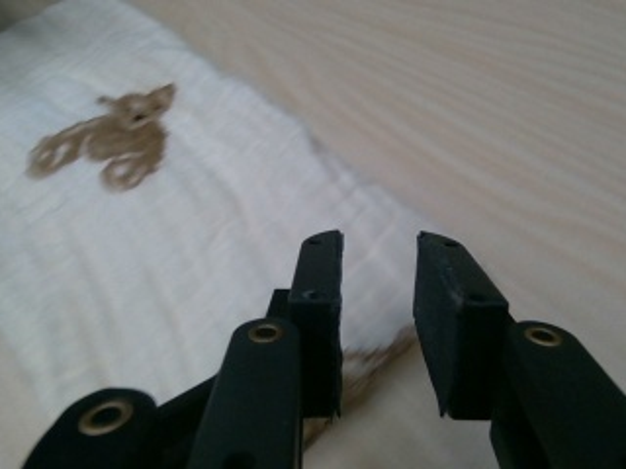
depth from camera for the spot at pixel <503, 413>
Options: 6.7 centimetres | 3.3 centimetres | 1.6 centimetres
6.7 centimetres
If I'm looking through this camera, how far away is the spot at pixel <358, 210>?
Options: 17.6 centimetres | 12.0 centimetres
17.6 centimetres
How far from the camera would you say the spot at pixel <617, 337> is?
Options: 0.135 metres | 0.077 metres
0.135 metres
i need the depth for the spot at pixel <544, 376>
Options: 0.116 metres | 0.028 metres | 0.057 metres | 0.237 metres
0.057 metres
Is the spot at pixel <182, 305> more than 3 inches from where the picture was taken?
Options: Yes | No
Yes
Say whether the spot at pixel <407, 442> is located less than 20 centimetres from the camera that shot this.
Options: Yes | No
Yes
